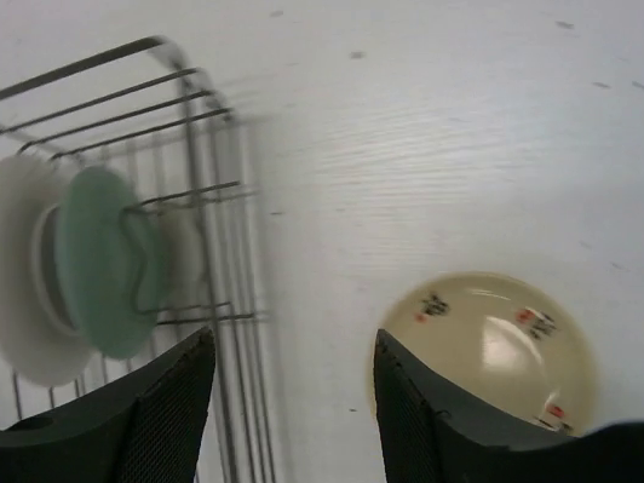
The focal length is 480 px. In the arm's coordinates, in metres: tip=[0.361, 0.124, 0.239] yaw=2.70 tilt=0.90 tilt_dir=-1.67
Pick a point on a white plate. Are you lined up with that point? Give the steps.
White plate: at (23, 187)
Going straight down, the gripper lands at: (419, 296)
Offset right in the image ≈ -0.262 m
Offset up in the image ≈ 0.076 m
Image right, in the arm's axes = (cos(yaw), sin(yaw)) = (cos(2.70), sin(2.70)) = (-0.904, 0.427)
Image up, in the arm's axes = (-sin(yaw), cos(yaw)) = (-0.427, -0.904)
Move = offset right × image right + offset up × image up = -0.262 × (-0.904, 0.427) + 0.076 × (-0.427, -0.904) = (0.204, -0.181) m
Target = tip + move = (0.361, 0.124) + (0.204, -0.181) = (0.565, -0.057) m
Distance to move = √(0.204² + (-0.181)²) = 0.273 m
Lined up (within 0.02 m)? 0.273 ≥ 0.02, so no
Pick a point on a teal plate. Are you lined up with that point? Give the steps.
Teal plate: at (111, 251)
Going straight down, the gripper lands at: (419, 296)
Offset right in the image ≈ -0.204 m
Offset up in the image ≈ 0.031 m
Image right, in the arm's axes = (cos(yaw), sin(yaw)) = (cos(2.70), sin(2.70)) = (-0.904, 0.427)
Image up, in the arm's axes = (-sin(yaw), cos(yaw)) = (-0.427, -0.904)
Move = offset right × image right + offset up × image up = -0.204 × (-0.904, 0.427) + 0.031 × (-0.427, -0.904) = (0.171, -0.115) m
Target = tip + move = (0.361, 0.124) + (0.171, -0.115) = (0.532, 0.009) m
Distance to move = √(0.171² + (-0.115)²) = 0.206 m
Lined up (within 0.02 m)? 0.206 ≥ 0.02, so no
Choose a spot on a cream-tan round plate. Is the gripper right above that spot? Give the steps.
Cream-tan round plate: at (486, 329)
Going straight down, the gripper lands at: (419, 296)
Offset right in the image ≈ 0.048 m
Offset up in the image ≈ -0.023 m
Image right, in the arm's axes = (cos(yaw), sin(yaw)) = (cos(2.70), sin(2.70)) = (-0.904, 0.427)
Image up, in the arm's axes = (-sin(yaw), cos(yaw)) = (-0.427, -0.904)
Move = offset right × image right + offset up × image up = 0.048 × (-0.904, 0.427) + (-0.023) × (-0.427, -0.904) = (-0.034, 0.041) m
Target = tip + move = (0.361, 0.124) + (-0.034, 0.041) = (0.327, 0.165) m
Distance to move = √((-0.034)² + 0.041²) = 0.053 m
Lined up (within 0.02 m)? 0.053 ≥ 0.02, so no
